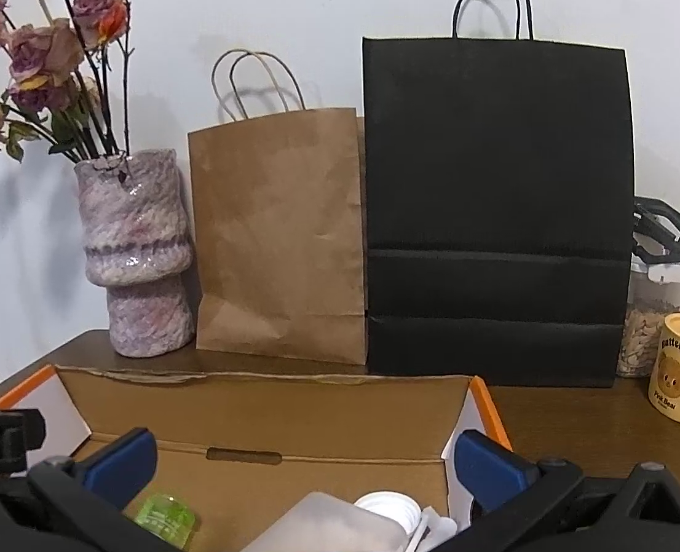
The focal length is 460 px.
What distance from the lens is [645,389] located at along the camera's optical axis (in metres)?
0.385

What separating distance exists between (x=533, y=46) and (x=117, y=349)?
576 mm

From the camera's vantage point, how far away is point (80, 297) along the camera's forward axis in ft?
2.145

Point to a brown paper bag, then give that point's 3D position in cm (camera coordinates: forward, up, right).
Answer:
[281, 237], at (48.7, 4.1, -6.2)

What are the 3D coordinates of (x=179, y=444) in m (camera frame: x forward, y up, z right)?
(0.327, -0.132, -0.126)

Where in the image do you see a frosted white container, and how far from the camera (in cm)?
(336, 523), 19.9 cm

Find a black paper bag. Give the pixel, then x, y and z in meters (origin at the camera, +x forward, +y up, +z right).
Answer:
(495, 206), at (0.395, 0.064, 0.141)

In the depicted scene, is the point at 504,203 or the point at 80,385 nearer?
the point at 80,385

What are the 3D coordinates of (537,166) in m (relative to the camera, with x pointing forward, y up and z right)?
(0.378, 0.101, 0.178)

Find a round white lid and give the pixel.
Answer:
[388,504]

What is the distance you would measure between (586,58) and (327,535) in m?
0.429

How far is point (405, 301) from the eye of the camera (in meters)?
0.429

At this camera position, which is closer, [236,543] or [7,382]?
[236,543]

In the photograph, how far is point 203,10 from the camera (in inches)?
19.91

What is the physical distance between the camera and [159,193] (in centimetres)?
48.3

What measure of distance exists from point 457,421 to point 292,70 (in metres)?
0.428

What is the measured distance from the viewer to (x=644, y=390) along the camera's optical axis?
383 millimetres

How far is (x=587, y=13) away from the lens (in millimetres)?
420

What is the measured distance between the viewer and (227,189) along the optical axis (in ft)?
1.664

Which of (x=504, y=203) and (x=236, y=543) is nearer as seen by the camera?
(x=236, y=543)

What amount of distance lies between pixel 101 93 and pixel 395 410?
0.415 metres
